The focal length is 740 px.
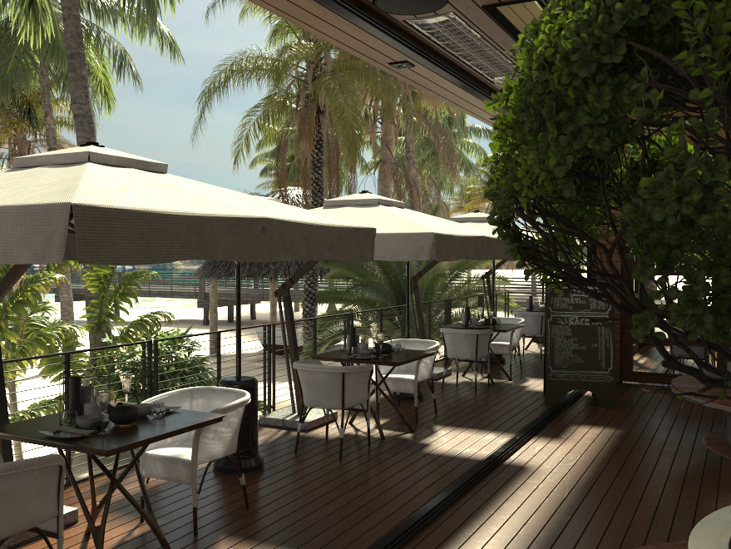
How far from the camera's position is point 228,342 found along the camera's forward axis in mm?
32459

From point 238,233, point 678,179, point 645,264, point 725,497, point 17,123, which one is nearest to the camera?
point 678,179

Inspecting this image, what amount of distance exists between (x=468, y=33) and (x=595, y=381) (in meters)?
5.23

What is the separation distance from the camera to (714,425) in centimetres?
748

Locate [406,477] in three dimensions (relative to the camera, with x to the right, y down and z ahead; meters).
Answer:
(0.31, 1.55, 5.66)

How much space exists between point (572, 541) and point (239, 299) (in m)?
2.98

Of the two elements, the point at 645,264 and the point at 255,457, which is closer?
the point at 645,264

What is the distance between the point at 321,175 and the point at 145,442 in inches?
531

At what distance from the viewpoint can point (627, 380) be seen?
32.5 feet

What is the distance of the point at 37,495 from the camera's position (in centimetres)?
343

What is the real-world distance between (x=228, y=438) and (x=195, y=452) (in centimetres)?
29

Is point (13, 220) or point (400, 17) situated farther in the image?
point (400, 17)

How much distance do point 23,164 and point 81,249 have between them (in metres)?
1.70

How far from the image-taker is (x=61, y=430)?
3.91m

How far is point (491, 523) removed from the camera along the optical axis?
4.68 meters

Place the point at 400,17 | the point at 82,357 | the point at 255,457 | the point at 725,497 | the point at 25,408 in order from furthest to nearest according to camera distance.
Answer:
the point at 25,408
the point at 82,357
the point at 255,457
the point at 725,497
the point at 400,17

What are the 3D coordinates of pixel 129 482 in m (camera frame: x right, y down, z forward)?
(-1.76, 1.55, 5.47)

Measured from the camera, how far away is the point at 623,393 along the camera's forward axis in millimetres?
9185

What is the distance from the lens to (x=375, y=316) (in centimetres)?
1661

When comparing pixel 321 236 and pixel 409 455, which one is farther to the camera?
pixel 409 455

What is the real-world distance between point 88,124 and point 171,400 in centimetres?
963

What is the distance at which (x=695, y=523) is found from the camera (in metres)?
4.71

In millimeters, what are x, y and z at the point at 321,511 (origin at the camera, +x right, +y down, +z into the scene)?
(-292, 1571, 4869)
